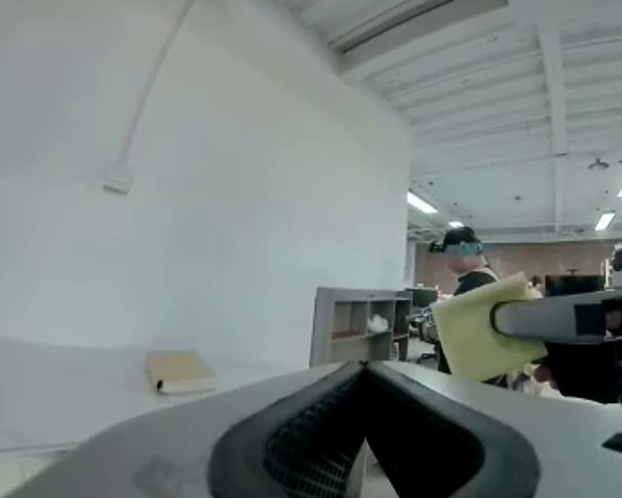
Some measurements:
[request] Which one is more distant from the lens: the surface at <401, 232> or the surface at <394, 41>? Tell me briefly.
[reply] Looks like the surface at <401, 232>.
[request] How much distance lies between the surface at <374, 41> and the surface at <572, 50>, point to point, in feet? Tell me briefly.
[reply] Around 4.4 feet.
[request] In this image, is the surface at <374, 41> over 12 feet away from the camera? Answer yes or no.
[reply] no
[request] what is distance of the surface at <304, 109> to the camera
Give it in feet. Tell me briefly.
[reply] 4.7 feet, roughly.
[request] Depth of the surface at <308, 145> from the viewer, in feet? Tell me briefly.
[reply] 4.8 feet, roughly.
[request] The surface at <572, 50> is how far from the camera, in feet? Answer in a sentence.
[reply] I'd estimate 3.2 feet.
